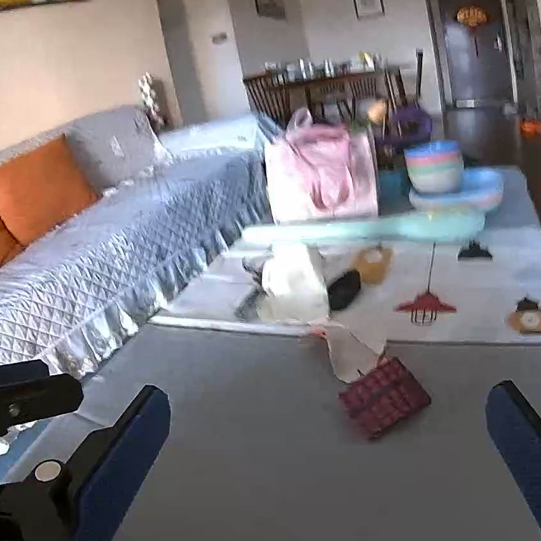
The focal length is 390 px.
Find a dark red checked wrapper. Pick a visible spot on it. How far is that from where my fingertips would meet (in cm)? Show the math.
Where the fingertips would meet: at (330, 390), depth ≈ 12.9 cm
Dark red checked wrapper: at (384, 399), depth ≈ 33.7 cm
Forward = object depth − fingertip depth = 33.7 − 12.9 = 20.8 cm
Right of the fingertips ≈ 5.1 cm
Down from the fingertips ≈ 6.8 cm
Total distance = √(forward² + right² + down²) = √(20.8² + 5.1² + 6.8²) = 22.5 cm
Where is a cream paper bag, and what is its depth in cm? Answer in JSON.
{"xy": [295, 281], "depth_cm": 54.8}
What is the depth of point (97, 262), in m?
1.011
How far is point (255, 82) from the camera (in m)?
3.227
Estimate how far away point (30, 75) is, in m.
1.314
